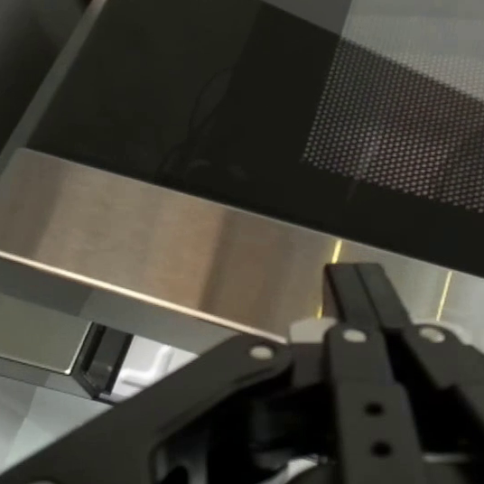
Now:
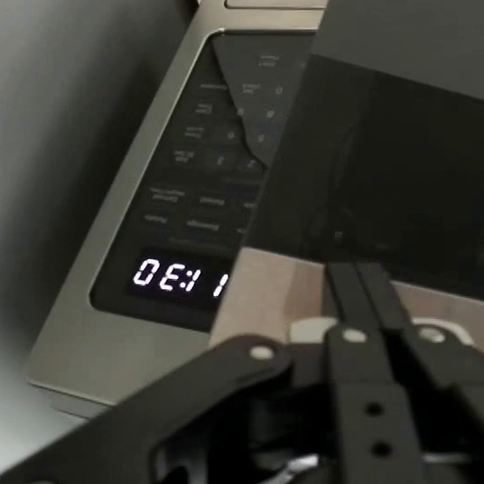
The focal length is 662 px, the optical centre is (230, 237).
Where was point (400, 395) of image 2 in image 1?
on the gripper
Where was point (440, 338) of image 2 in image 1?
on the gripper
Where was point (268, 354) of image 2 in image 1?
on the gripper
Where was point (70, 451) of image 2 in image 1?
on the gripper
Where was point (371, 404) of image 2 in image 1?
on the gripper
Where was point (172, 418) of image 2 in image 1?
on the gripper
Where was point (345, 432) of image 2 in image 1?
on the gripper
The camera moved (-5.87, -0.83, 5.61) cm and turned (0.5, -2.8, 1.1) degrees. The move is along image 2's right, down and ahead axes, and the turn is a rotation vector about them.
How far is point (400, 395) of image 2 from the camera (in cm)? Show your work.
Same point in image 1: it moves with the camera, so can't triangulate
Estimated depth ~ 10.0 cm
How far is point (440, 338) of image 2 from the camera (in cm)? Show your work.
Same point in image 1: it moves with the camera, so can't triangulate
Estimated depth ~ 12.6 cm
